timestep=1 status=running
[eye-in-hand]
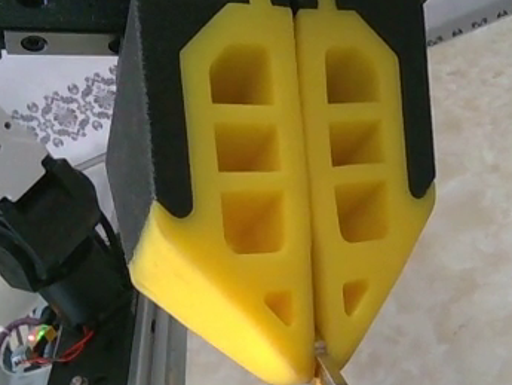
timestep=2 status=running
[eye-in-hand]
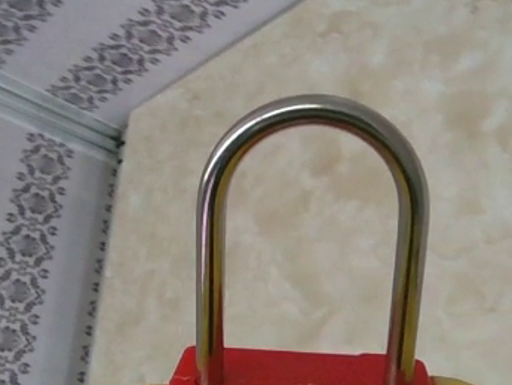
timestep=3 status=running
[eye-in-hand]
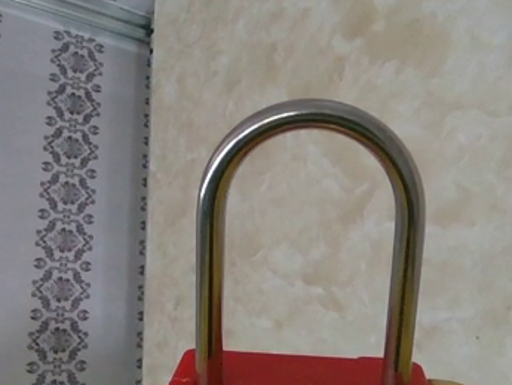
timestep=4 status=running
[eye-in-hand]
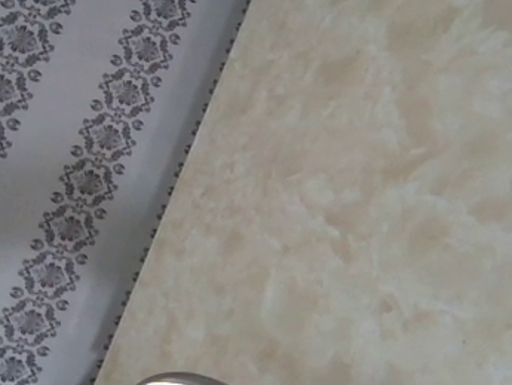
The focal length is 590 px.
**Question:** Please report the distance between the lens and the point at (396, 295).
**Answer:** About 364 mm

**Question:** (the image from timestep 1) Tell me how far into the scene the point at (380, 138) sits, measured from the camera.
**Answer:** About 102 mm

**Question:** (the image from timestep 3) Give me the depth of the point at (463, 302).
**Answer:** About 344 mm

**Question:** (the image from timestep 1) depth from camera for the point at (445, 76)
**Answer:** About 600 mm

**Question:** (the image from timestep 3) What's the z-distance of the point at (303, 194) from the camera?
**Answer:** About 477 mm

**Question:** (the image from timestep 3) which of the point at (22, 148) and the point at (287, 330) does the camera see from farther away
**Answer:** The point at (22, 148)

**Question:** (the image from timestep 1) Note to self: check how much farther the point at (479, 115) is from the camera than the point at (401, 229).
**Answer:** About 424 mm

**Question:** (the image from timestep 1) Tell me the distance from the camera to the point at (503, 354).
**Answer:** About 336 mm

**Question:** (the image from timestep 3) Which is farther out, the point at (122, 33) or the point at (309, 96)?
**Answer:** The point at (122, 33)

